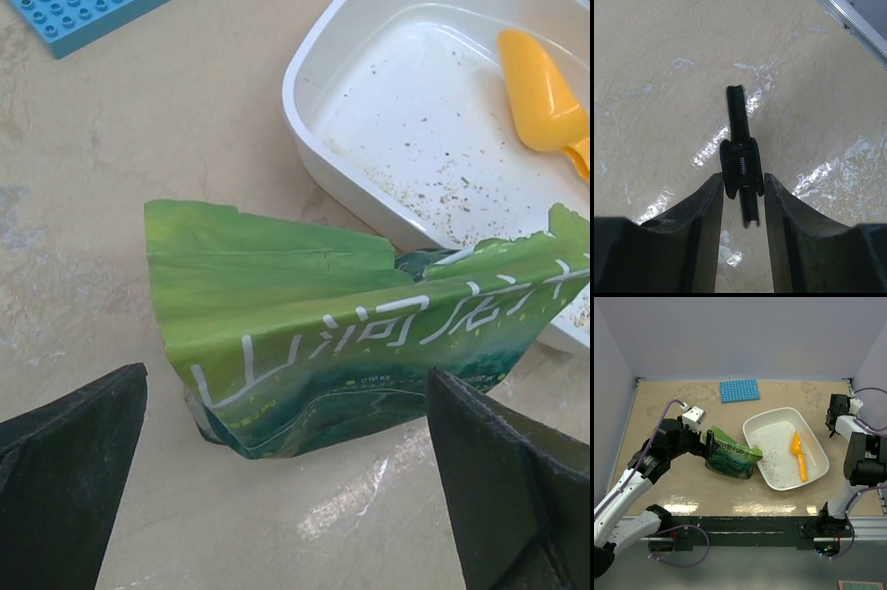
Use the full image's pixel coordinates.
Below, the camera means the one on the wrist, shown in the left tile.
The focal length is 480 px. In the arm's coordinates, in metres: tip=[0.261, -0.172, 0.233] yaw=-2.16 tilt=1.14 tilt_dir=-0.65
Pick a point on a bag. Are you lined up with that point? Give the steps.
Bag: pixel (285, 376)
Spot straight below the gripper: (274, 394)
Gap right in the picture ≈ 0.004 m
Gap up in the picture ≈ 0.008 m
Picture right, in the arm's axes = (cos(yaw), sin(yaw)) = (cos(-2.16), sin(-2.16)) = (-0.556, -0.831)
Picture up, in the arm's axes = (-sin(yaw), cos(yaw)) = (0.831, -0.556)
Move = gap right * picture right + gap up * picture up = 0.004 * (-0.556, -0.831) + 0.008 * (0.831, -0.556) = (0.004, -0.008) m
Target = tip + move = (0.261, -0.172) + (0.004, -0.008) = (0.265, -0.180) m
Distance to move = sqrt(0.004^2 + (-0.008)^2) = 0.009 m
Lined up (within 0.02 m)? 0.009 < 0.02, so yes
